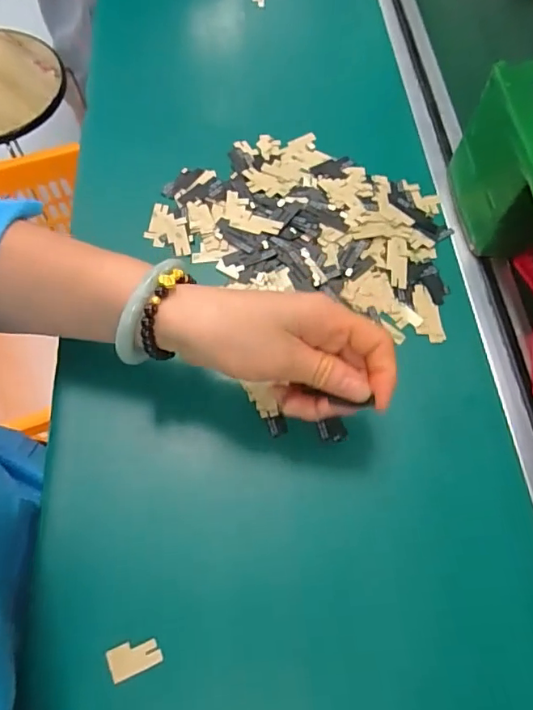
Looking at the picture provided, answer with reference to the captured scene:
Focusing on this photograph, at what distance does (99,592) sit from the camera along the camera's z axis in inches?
17.80

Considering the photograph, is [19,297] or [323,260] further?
[323,260]

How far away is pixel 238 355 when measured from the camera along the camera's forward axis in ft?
0.884

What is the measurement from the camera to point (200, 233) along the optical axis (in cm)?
40.3

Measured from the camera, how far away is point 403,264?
39.5 centimetres

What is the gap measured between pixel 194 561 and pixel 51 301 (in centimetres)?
27.6

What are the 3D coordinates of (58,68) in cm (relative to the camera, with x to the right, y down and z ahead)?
(-36.5, -50.8, 87.6)

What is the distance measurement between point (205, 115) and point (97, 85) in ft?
0.848

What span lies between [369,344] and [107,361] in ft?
0.608

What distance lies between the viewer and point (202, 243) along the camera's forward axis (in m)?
0.401

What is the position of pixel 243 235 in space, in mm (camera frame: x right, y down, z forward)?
(-18, -95, 399)

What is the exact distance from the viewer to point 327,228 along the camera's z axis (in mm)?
401

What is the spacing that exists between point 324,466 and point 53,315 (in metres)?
0.273

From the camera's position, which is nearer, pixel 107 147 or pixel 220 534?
pixel 220 534

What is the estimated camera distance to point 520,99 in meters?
0.324

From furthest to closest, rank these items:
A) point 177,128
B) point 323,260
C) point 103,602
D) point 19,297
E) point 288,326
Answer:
point 177,128, point 103,602, point 323,260, point 19,297, point 288,326

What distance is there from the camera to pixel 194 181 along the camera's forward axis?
1.375 ft

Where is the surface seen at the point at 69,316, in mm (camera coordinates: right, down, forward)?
(-114, -24, 301)

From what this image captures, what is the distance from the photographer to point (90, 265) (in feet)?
0.948

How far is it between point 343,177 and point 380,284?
0.103 m

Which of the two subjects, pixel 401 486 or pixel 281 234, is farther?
pixel 401 486

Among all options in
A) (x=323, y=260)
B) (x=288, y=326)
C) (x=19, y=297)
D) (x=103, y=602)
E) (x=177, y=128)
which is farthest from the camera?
(x=177, y=128)

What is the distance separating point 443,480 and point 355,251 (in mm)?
211
